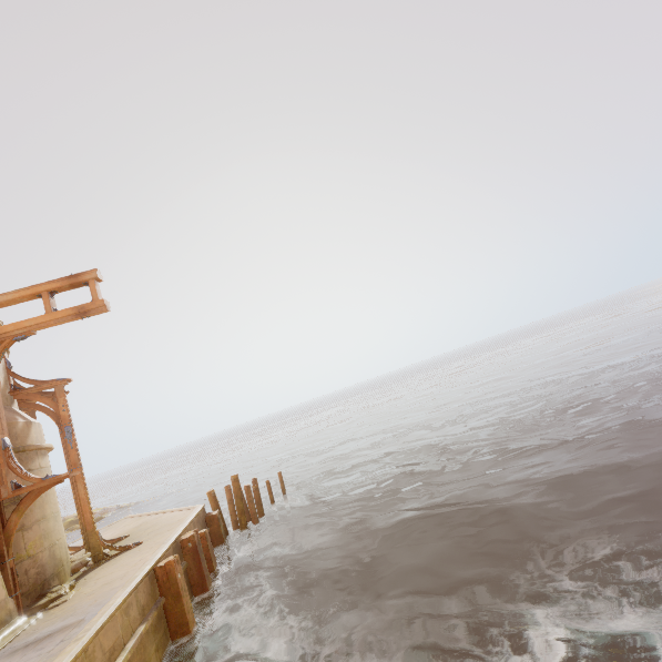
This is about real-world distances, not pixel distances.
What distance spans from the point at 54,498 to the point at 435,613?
9.58m

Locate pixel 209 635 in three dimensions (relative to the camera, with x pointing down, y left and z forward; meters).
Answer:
(7.53, 3.00, 8.59)

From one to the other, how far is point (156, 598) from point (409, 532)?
669cm

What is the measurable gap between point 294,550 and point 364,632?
5606 millimetres

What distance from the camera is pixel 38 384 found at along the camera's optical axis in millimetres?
9700

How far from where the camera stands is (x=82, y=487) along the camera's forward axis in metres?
9.41

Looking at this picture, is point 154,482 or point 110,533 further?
point 154,482

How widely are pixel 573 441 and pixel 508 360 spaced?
1852 inches

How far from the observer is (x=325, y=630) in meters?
7.33

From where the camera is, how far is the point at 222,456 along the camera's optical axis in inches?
2567

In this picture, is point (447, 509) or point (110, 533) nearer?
point (447, 509)

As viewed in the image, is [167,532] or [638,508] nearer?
[638,508]

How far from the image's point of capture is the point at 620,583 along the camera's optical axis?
5.94 m

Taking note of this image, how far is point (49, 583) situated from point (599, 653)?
34.3ft

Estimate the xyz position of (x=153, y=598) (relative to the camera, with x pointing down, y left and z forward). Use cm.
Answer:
(546, 360, 712)

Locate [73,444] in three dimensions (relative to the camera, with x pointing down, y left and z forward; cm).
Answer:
(311, 699, 959)

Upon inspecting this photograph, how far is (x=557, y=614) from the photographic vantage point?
18.9 feet

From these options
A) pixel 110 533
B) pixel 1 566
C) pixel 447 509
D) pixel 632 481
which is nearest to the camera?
pixel 1 566

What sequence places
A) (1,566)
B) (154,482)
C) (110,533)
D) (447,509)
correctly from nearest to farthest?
(1,566)
(447,509)
(110,533)
(154,482)

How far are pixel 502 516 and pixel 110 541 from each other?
11.6 metres

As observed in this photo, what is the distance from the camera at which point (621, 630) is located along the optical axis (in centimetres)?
511

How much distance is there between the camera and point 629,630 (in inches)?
199

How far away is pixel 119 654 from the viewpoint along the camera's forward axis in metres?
5.60
